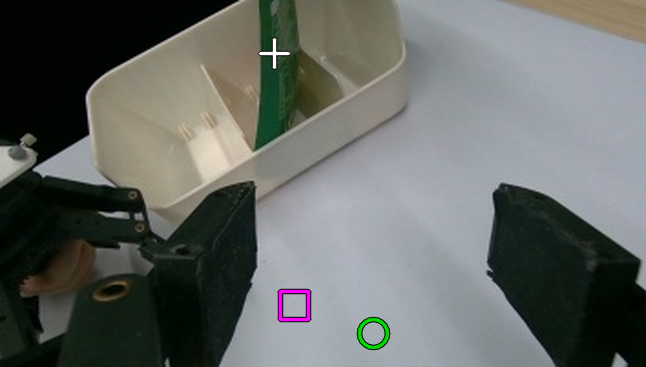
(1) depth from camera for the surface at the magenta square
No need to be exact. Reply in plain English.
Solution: About 257 millimetres from the camera.
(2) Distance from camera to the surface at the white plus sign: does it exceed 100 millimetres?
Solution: yes
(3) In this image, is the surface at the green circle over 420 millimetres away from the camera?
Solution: no
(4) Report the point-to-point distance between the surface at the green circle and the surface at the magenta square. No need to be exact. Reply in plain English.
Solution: Roughly 55 millimetres.
